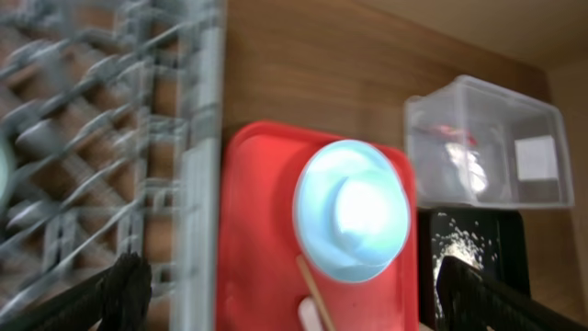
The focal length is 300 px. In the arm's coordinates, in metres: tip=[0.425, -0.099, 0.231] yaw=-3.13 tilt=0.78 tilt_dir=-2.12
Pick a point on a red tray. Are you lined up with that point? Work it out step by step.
Red tray: pixel (262, 290)
Going straight down, the gripper lands at: (202, 242)
Offset right in the picture: about 0.089 m
Offset up in the picture: about -0.060 m
Picture right, in the arm's axes = (cos(yaw), sin(yaw)) = (cos(-3.13), sin(-3.13)) = (-1.000, -0.012)
Picture up, in the arm's axes = (-sin(yaw), cos(yaw)) = (0.012, -1.000)
Move = offset right * picture right + offset up * picture up = 0.089 * (-1.000, -0.012) + (-0.060) * (0.012, -1.000) = (-0.090, 0.059) m
New position = tip + move = (0.425, -0.099) + (-0.090, 0.059) = (0.335, -0.040) m
Distance to move = sqrt((-0.090)^2 + 0.059^2) = 0.108 m
Lined up (within 0.02 m)? 0.108 >= 0.02, so no
